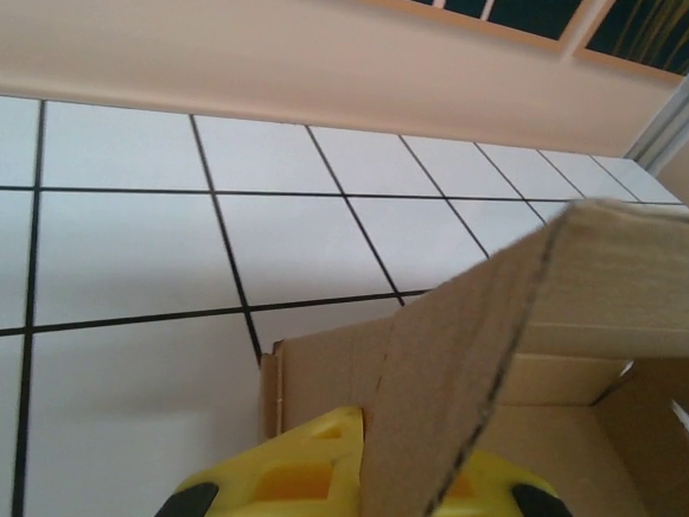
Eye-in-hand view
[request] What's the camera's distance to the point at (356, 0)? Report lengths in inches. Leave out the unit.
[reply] 15.4
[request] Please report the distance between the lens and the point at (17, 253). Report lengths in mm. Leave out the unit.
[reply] 238
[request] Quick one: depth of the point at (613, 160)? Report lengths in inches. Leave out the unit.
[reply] 24.5
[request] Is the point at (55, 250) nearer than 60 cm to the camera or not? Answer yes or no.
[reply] Yes
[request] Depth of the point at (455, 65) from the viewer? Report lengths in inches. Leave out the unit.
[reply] 18.5
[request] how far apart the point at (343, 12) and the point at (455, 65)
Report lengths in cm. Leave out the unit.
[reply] 13.7
